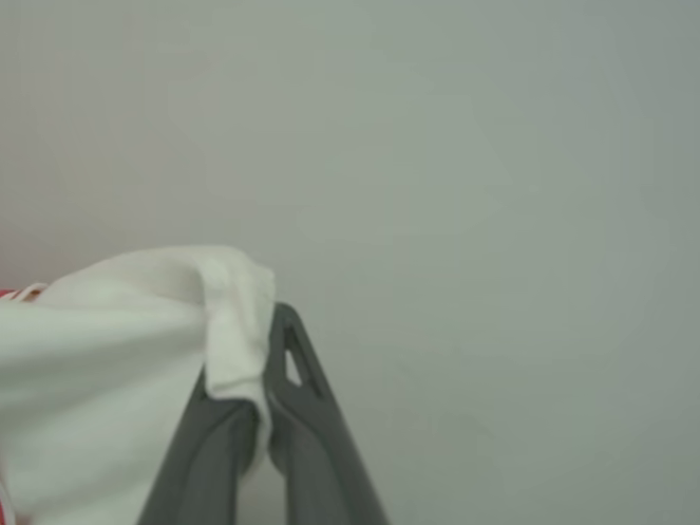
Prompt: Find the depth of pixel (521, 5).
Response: 24.4 cm

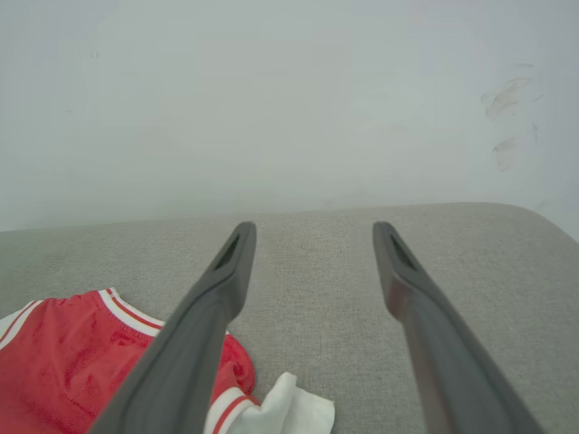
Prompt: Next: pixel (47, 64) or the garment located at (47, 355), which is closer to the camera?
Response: the garment located at (47, 355)

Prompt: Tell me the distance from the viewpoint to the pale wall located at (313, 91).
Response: 52.1 cm

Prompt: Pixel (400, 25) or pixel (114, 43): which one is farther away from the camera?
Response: pixel (114, 43)

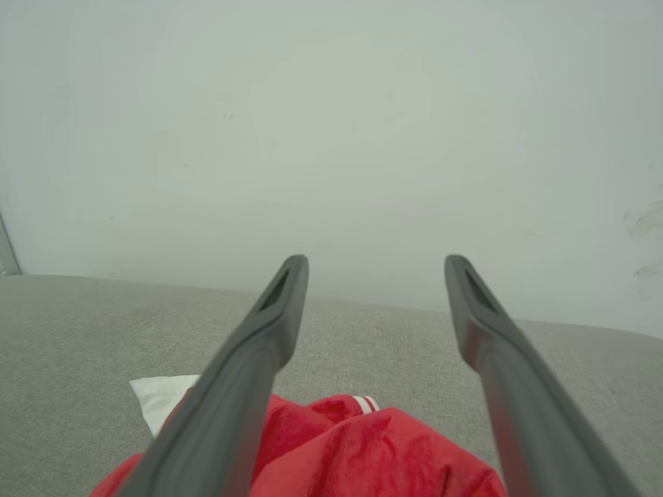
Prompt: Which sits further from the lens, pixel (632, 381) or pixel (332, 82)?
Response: pixel (332, 82)

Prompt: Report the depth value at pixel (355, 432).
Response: 21.6 cm

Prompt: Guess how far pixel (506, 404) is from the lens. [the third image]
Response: 6.2 cm

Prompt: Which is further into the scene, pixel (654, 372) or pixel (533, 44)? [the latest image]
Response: pixel (533, 44)

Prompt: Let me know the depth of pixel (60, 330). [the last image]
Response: 42.6 cm

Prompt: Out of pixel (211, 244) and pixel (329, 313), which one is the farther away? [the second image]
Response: pixel (211, 244)

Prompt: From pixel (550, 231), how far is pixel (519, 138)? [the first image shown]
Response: 5.5 cm

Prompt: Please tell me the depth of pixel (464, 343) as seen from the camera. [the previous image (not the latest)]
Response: 6.1 cm

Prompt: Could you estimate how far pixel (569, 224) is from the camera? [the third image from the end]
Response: 29.3 cm

